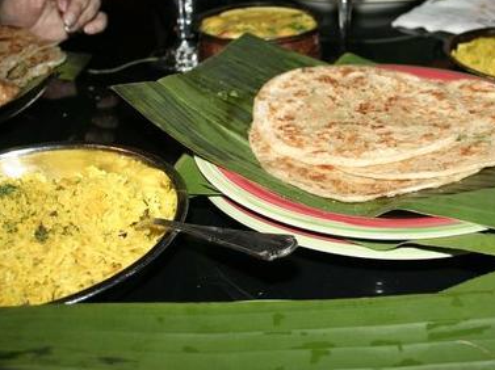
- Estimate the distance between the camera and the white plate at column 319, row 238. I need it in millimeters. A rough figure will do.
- Roughly 741 millimetres.
